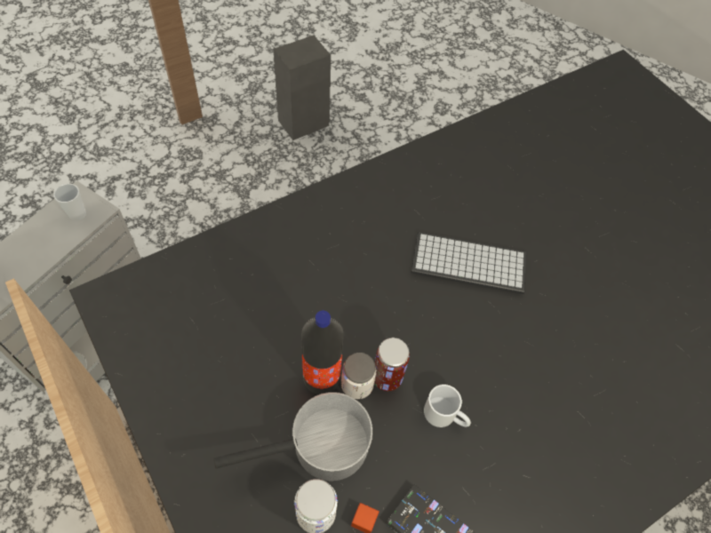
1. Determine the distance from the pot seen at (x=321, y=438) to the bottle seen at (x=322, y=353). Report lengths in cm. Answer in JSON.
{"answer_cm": 25}
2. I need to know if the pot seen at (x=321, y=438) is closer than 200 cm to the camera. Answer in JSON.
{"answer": true}
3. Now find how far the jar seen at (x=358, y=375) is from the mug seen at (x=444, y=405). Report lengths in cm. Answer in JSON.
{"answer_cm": 24}
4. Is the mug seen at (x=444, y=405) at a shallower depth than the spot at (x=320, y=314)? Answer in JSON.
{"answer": false}
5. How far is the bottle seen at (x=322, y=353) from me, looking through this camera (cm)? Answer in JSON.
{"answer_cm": 128}
